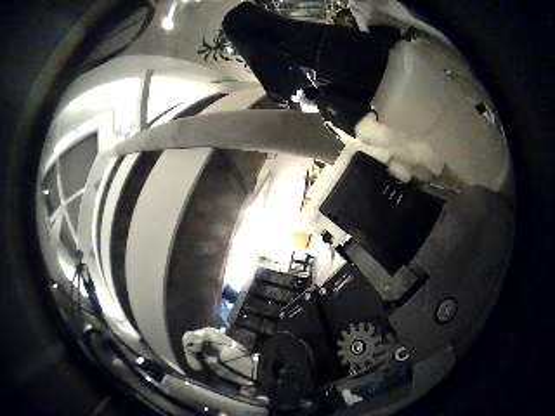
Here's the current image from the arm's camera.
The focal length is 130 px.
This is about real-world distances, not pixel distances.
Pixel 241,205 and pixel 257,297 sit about 8.9 ft from each other.
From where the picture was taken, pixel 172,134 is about 6.0 ft away.
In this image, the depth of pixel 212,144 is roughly 5.9 ft.
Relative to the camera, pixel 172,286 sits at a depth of 4.8 ft.
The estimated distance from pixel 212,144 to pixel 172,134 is 3.3 ft.
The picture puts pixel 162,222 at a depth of 4.9 ft.
